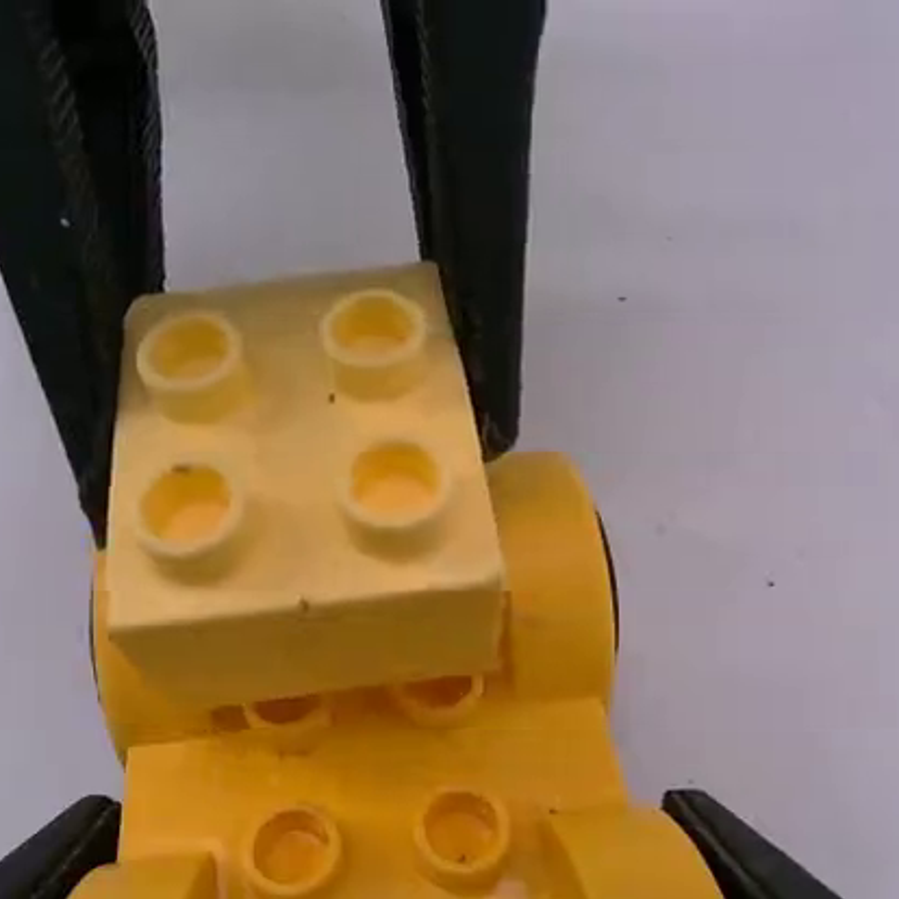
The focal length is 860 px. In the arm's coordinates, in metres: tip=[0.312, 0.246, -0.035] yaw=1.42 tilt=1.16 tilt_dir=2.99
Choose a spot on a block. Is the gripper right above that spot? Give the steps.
Block: at (296, 465)
Going straight down, the gripper lands at: (401, 843)
Gap right in the picture: about -0.008 m
Gap up in the picture: about 0.019 m
Picture right, in the arm's axes = (cos(yaw), sin(yaw)) = (cos(1.42), sin(1.42)) = (0.150, 0.989)
Picture up, in the arm's axes = (-sin(yaw), cos(yaw)) = (-0.989, 0.150)
Move = gap right * picture right + gap up * picture up = -0.008 * (0.150, 0.989) + 0.019 * (-0.989, 0.150) = (-0.020, -0.005) m
Goal = tip + move = (0.312, 0.246) + (-0.020, -0.005) = (0.292, 0.241) m
Length of the move = sqrt((-0.020)^2 + (-0.005)^2) = 0.021 m
Lined up (within 0.02 m)? 0.021 >= 0.02, so no
